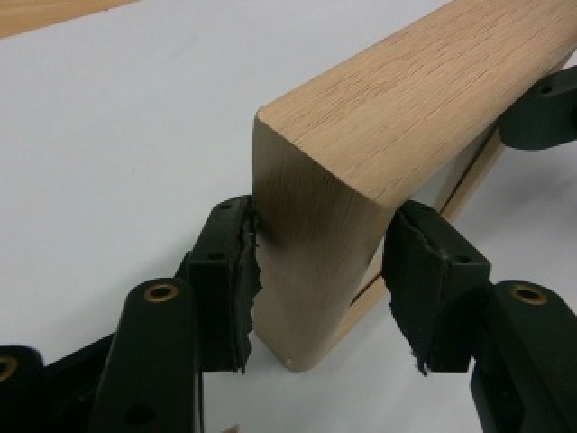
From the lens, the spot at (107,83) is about 25.5 cm away.
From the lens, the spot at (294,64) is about 28.4 cm away.
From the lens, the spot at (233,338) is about 7.8 cm away.
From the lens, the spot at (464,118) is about 8.6 cm away.
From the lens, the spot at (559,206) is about 22.9 cm away.
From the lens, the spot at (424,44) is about 9.7 cm away.
